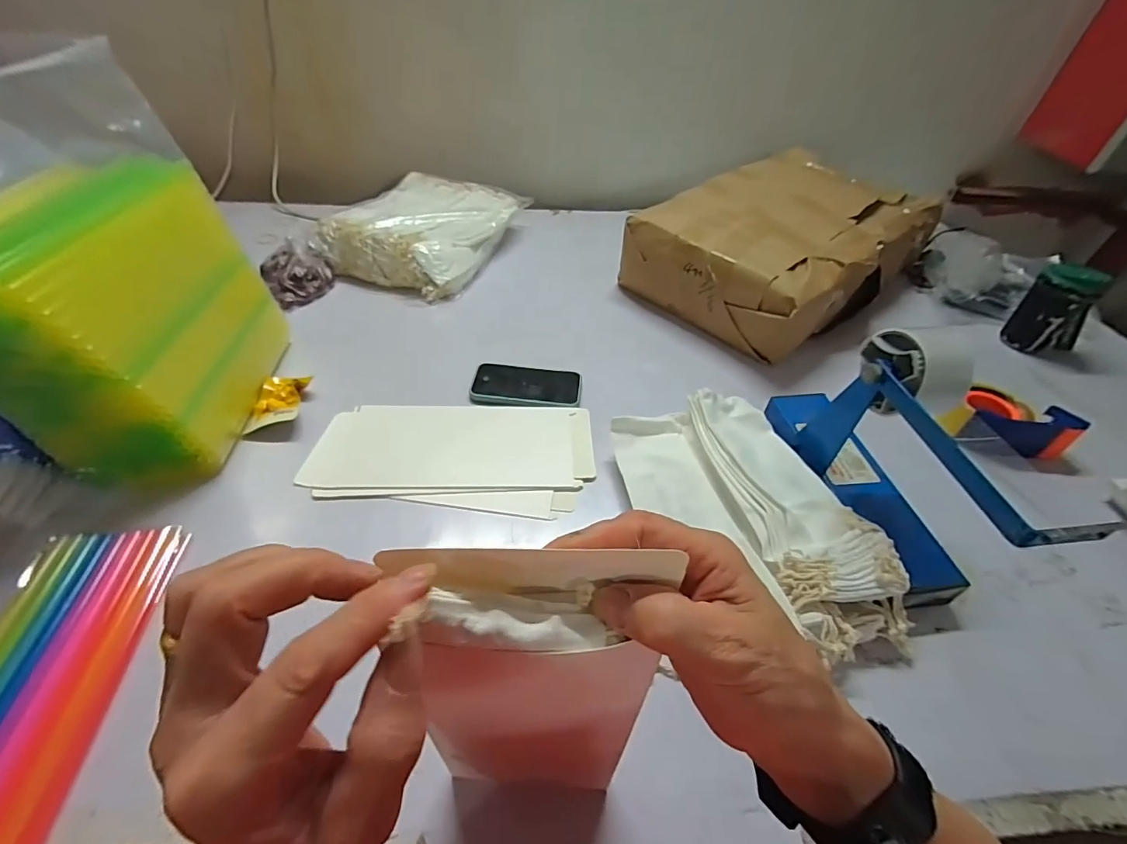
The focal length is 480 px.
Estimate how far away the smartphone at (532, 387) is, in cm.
69.8
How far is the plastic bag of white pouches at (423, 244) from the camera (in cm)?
98.6
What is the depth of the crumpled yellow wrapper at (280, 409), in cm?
64.8
